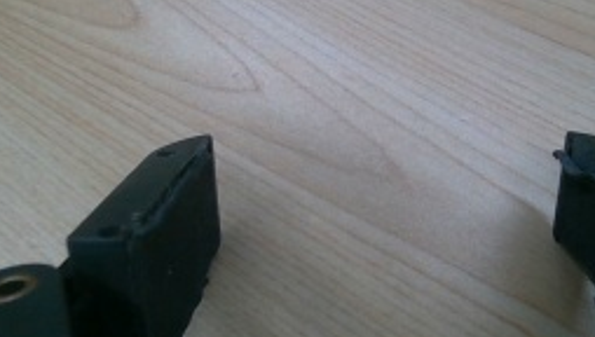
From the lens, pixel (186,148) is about 87 mm away.
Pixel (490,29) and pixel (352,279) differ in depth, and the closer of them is pixel (352,279).
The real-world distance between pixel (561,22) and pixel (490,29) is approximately 20 mm.
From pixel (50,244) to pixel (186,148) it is 46 mm.
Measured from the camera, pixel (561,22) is 131 mm away.
